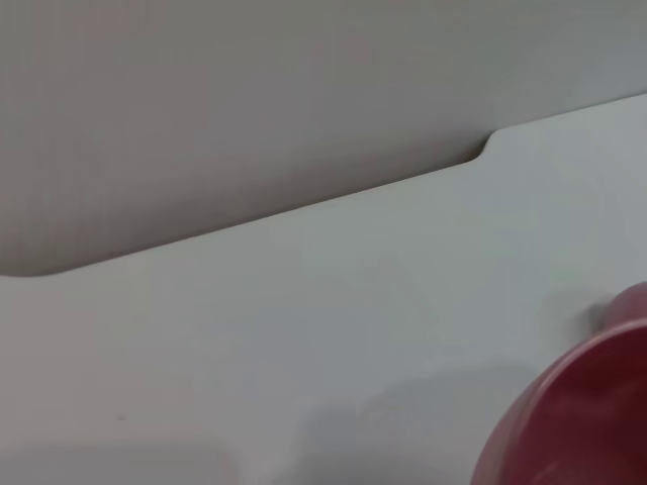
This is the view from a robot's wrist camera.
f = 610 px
- Estimate depth: the surface at x=136, y=466. Roughly is fine. Use a full sentence.
- The scene depth at the surface at x=136, y=466 is 256 millimeters.
- How far back from the lens is the surface at x=438, y=340? Roughly is fine. Use a full sentence.
- Relative to the camera, the surface at x=438, y=340 sits at a depth of 335 millimeters.
- Out of the surface at x=256, y=220 and the surface at x=33, y=309, which one is the farther away? Use a full sentence.
- Comparing the surface at x=33, y=309 and the surface at x=256, y=220, the more distant object is the surface at x=256, y=220.
- distance camera the surface at x=93, y=208
Roughly is fine. Use a full sentence.
- Relative to the camera, the surface at x=93, y=208 sits at a depth of 326 millimeters.
- Would the surface at x=49, y=389 be farther from the viewpoint than the surface at x=528, y=314? True or false?
- False.
- how far apart the surface at x=438, y=340 and the surface at x=528, y=314
Roughly is fine. Use a full sentence.
- distance from the surface at x=438, y=340 to the surface at x=528, y=314 is roughly 65 millimeters
